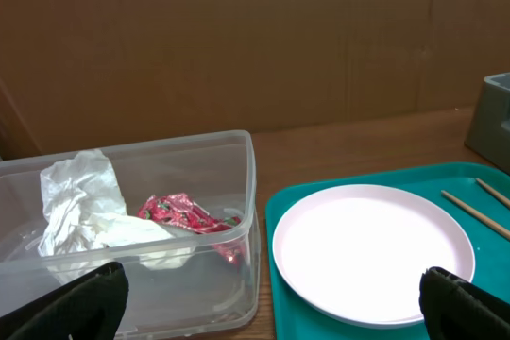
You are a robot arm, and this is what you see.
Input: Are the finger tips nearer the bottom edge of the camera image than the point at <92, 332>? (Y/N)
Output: N.
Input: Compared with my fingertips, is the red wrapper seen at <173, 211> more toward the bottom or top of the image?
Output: Top.
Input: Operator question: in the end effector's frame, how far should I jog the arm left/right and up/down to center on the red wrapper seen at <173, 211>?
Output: 0.115 meters to the left, 0.121 meters down.
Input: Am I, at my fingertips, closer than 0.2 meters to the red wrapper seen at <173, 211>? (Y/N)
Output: N.
